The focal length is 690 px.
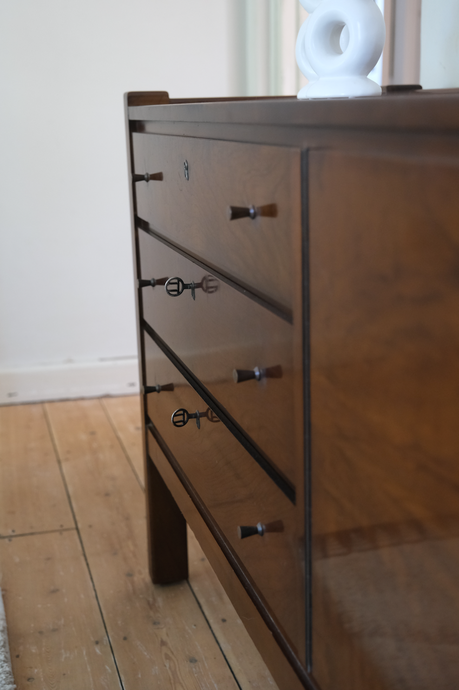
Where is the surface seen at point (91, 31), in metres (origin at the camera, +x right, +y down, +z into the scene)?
(-0.47, -1.07, 2.36)

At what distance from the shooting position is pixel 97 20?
2352mm

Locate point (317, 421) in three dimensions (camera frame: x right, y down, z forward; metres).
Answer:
(0.08, 0.07, 0.61)

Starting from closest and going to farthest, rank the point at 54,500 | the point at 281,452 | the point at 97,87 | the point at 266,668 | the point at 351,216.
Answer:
the point at 351,216
the point at 281,452
the point at 266,668
the point at 54,500
the point at 97,87

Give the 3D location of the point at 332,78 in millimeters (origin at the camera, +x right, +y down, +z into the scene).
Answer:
(111, -287, 741)

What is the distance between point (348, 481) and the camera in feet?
1.86

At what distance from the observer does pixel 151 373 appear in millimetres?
1312

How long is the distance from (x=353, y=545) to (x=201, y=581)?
3.18 feet

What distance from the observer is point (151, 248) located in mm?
1225

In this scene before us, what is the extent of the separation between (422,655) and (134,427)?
6.20ft

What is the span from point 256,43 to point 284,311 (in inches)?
77.5

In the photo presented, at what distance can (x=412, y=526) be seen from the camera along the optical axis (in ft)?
1.61

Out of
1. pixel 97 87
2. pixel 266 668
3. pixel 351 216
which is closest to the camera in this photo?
pixel 351 216

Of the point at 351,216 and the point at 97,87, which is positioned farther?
the point at 97,87

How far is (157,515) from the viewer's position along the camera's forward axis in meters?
1.42

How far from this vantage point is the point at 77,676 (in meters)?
1.19

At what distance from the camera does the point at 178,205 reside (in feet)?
3.31

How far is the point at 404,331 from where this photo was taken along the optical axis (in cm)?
46

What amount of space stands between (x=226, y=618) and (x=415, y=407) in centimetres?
102

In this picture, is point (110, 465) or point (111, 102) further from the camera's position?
point (111, 102)

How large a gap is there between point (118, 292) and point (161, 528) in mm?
1329

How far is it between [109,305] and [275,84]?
0.99 metres

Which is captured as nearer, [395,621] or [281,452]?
[395,621]
